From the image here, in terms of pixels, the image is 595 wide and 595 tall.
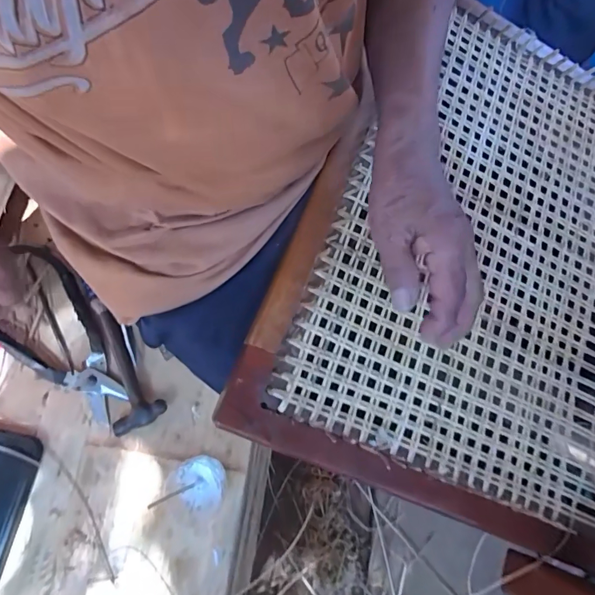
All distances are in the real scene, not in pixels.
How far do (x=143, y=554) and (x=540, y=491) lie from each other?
0.366 meters

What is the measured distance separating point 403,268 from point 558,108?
339 millimetres

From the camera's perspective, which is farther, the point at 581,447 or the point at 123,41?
the point at 581,447

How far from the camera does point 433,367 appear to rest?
0.374 metres

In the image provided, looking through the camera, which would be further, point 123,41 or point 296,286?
point 296,286

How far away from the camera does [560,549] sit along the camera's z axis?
1.257 feet

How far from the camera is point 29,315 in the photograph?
45.7 centimetres

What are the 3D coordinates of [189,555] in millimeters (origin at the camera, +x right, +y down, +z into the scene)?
(-100, 235, 410)

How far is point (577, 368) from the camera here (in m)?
0.419

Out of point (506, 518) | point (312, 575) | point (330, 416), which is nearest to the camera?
point (330, 416)

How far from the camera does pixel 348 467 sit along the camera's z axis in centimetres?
33.7

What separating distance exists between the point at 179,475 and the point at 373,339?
0.755 feet

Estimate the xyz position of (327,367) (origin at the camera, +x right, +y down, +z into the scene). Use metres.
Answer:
(0.025, 0.054, 0.345)

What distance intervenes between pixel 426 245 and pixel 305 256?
10.9 cm

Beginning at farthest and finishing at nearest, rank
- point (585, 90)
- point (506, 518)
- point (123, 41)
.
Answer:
point (585, 90)
point (506, 518)
point (123, 41)

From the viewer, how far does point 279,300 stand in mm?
338

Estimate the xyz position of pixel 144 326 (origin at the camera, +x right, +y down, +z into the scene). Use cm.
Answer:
(-13.9, 2.4, 37.6)

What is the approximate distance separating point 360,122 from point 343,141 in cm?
2.9

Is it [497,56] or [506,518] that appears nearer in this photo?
[506,518]

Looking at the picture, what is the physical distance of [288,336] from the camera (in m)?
0.337

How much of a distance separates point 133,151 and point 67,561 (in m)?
0.383

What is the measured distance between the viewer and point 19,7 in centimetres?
14.6

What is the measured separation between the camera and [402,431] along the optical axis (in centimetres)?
35.9
